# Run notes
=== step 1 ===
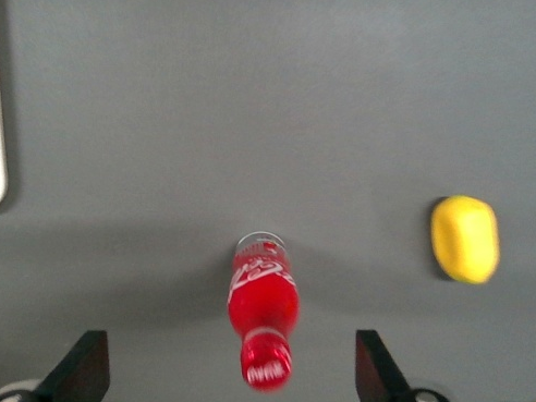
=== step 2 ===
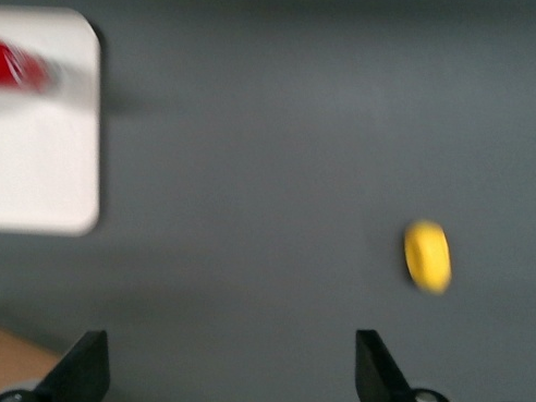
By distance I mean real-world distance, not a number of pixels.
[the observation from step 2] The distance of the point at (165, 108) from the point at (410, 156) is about 317 mm.
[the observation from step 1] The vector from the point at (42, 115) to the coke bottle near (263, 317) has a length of 269 mm.
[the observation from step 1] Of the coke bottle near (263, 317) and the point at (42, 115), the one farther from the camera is the point at (42, 115).
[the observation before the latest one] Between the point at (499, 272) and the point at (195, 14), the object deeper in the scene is the point at (499, 272).
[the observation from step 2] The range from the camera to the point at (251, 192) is 542 mm.
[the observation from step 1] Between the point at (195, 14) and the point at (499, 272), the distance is 371 mm.
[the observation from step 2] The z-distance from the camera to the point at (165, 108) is 518 mm.
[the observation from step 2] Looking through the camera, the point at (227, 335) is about 569 mm away.
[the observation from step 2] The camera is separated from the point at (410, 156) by 548 mm.
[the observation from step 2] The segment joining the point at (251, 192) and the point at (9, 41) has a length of 349 mm.
